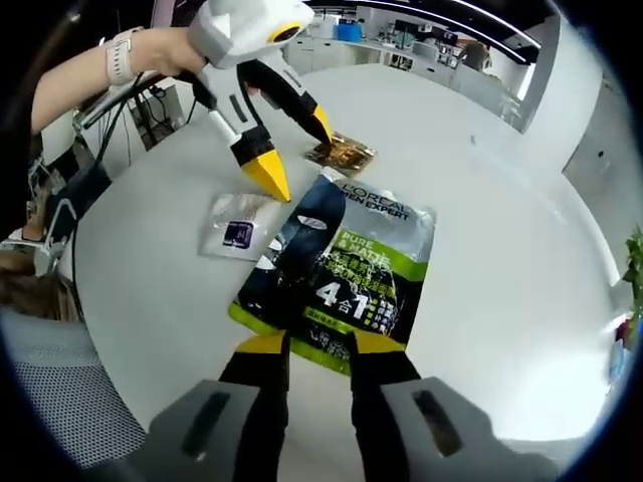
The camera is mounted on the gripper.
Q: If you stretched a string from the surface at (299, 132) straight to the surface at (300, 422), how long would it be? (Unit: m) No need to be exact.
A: 0.29
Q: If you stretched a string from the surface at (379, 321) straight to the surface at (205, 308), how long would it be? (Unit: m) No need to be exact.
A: 0.12
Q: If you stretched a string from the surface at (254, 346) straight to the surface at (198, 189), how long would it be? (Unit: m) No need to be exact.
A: 0.17
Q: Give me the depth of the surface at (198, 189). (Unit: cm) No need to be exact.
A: 19
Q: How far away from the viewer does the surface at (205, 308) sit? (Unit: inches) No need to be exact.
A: 5
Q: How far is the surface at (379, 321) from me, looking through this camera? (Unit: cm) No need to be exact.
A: 12
